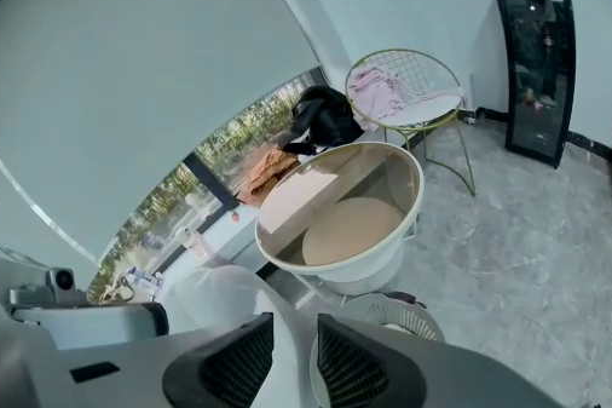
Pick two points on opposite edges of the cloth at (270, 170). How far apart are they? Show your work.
Physical span ≈ 35.2 cm
Edge pixels: (242, 201), (287, 153)
Apparent span = √((287 − 242)² + (201 − 153)²) = 66 px
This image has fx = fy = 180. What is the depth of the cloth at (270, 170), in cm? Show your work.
Distance from the camera = focal length × physical span / apparent span = 180 × 35.2 / 66 = 96.0 cm
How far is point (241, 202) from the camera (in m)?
1.075
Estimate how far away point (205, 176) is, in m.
0.922
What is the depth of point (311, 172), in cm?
87.6
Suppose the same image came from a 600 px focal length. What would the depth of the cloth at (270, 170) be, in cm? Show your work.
Distance from the camera = focal length × physical span / apparent span = 600 × 35.2 / 66 = 320.0 cm
